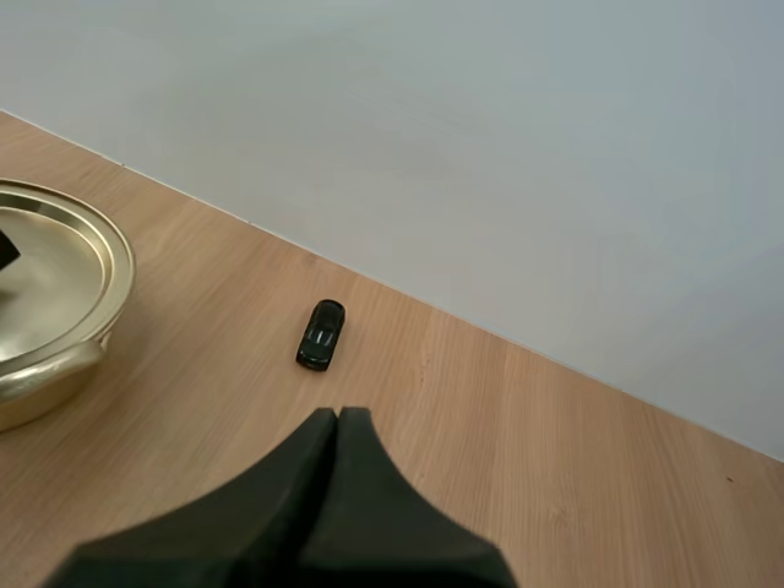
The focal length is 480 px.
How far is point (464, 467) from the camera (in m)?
0.360
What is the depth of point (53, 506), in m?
0.255
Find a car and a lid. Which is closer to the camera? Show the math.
Car: pixel (325, 325), depth ≈ 38.6 cm
Lid: pixel (66, 287), depth ≈ 27.2 cm
Depths: 27.2 < 38.6
Closer: lid
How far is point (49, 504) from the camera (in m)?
0.256
